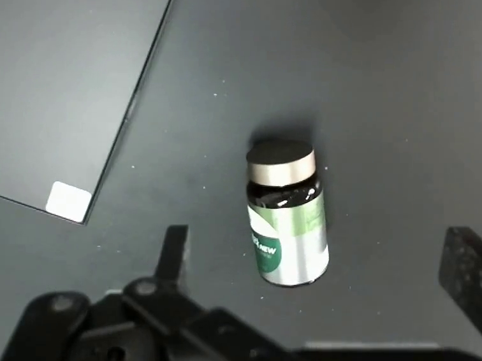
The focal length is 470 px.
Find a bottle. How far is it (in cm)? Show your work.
Location: (291, 233)
Opposite edges: (280, 139), (292, 285)
Apparent size = √((292 − 280)² + (285 − 139)²) = 146 px
True size ≈ 12.8 cm
Depth = focal length × true size ÷ apparent size = 470 × 12.8 ÷ 146 = 41.2 cm
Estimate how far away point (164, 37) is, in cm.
37.0
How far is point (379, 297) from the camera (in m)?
0.49
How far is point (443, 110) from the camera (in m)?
0.41
